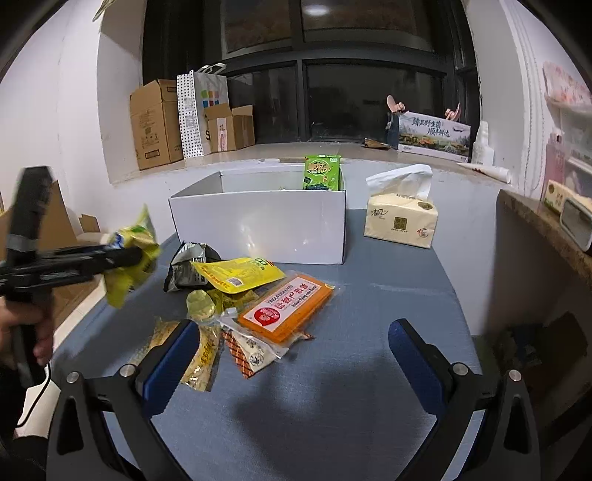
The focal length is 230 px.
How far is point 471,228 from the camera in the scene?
1.591ft

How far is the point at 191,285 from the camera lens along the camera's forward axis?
31.3 centimetres

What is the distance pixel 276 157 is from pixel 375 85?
2.280 ft

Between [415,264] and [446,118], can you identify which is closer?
[415,264]

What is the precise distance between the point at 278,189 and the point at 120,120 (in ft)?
2.876

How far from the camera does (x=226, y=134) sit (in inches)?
32.65

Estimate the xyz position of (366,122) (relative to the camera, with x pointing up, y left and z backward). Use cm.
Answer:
(62.0, -34.7, -88.1)

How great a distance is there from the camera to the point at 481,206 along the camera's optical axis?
0.445 m

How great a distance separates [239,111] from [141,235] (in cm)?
103.6

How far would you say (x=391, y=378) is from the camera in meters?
0.187

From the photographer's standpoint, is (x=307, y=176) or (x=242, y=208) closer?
(x=242, y=208)

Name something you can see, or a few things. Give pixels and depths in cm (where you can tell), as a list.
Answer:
- foil pouch (186, 266)
- flat yellow sachet (241, 276): 27.5 cm
- cream tissue pack (401, 219): 37.3 cm
- orange packet (289, 309): 23.8 cm
- box (258, 225): 33.8 cm
- yellow bag (124, 279): 18.4 cm

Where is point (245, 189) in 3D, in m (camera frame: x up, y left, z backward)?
(0.159, 0.110, -0.518)

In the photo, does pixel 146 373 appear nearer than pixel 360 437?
Yes

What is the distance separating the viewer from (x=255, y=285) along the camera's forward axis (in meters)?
0.278

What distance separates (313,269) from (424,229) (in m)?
0.217

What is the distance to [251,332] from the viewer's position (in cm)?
20.7

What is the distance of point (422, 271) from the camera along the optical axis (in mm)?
326
